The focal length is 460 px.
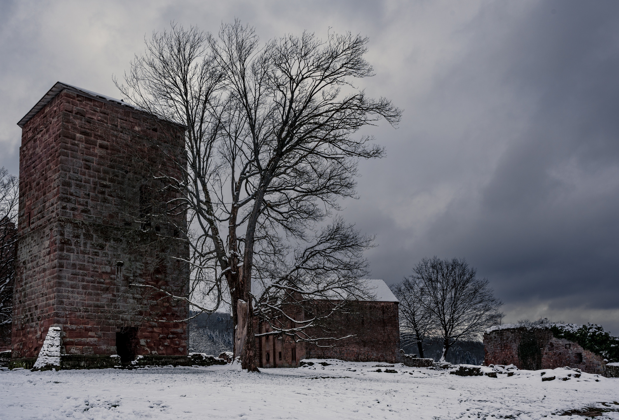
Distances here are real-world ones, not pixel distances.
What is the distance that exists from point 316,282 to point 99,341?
24.9ft

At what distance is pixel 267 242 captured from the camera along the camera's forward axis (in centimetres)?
1730

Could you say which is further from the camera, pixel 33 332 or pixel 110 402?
pixel 33 332

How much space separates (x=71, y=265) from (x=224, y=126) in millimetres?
7022

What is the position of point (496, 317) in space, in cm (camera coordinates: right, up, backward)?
(1656, -950, -4059)

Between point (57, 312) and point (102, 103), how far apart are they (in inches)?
304

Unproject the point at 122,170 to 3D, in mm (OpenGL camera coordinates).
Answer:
(-7021, 1493, -17141)

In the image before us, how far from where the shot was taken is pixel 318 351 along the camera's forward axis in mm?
31562

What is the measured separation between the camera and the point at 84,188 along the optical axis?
52.4ft

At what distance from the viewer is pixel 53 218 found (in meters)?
15.4

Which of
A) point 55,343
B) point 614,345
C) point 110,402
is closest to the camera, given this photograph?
point 110,402

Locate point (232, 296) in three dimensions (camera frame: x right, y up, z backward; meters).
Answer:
(-2.63, -2.96, -15.61)

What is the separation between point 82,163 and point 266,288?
7848 mm

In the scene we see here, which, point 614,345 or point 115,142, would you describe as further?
point 614,345

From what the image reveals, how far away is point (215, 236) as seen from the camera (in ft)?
51.7

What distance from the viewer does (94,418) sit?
20.8 feet

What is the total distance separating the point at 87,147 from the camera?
16.4m

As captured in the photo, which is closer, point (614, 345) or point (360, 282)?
point (360, 282)

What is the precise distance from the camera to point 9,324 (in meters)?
25.1

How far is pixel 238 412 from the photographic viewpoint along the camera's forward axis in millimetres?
7238

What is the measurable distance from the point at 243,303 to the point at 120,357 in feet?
15.9

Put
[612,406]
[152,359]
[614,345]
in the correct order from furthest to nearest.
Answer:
1. [614,345]
2. [152,359]
3. [612,406]

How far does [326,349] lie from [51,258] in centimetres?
2128
